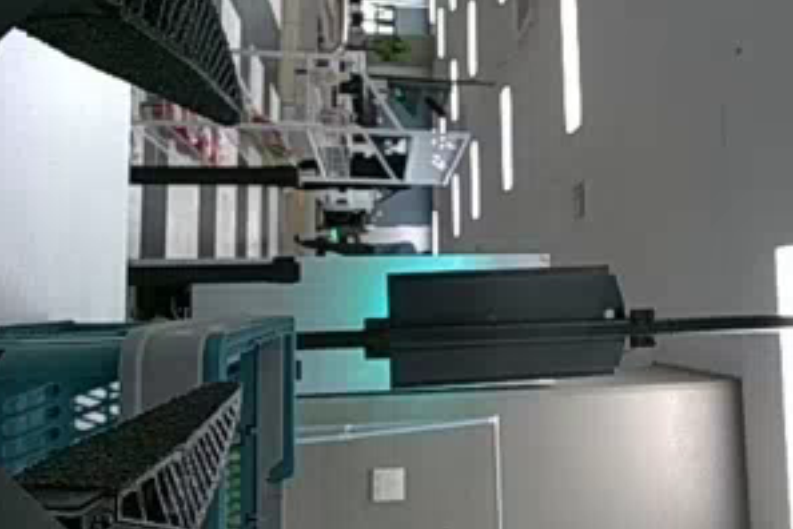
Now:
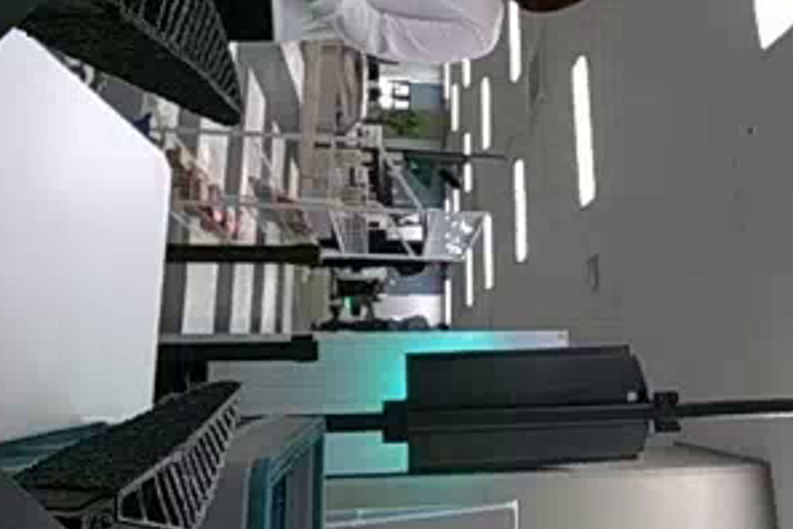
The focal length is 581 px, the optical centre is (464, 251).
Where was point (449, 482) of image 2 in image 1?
[433, 399]
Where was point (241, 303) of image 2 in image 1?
[225, 226]
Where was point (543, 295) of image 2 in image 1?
[528, 223]
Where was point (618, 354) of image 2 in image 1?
[598, 272]
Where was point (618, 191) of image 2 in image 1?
[602, 118]
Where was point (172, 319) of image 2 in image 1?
[154, 243]
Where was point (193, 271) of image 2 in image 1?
[174, 194]
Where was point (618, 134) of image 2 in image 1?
[606, 58]
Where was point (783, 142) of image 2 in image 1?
[771, 63]
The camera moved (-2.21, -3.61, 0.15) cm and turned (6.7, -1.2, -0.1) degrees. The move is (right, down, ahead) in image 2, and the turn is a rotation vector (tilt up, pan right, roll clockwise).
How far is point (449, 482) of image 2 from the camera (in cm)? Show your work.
Same point in image 1: (433, 399)
Lens distortion: small
Corrected for the turn = (433, 399) rotated by (-6.7, 1.2, 0.1) degrees = (444, 474)
Parallax in y = 474 - 482 = -8 px, too small to triangulate
Estimated depth ~ 223.3 cm
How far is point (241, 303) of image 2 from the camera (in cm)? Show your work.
Same point in image 1: (225, 226)
Lens distortion: small
Corrected for the turn = (225, 226) rotated by (-6.7, 1.2, 0.1) degrees = (239, 294)
Parallax in y = 294 - 303 = -9 px, too small to triangulate
Estimated depth ~ 395.7 cm
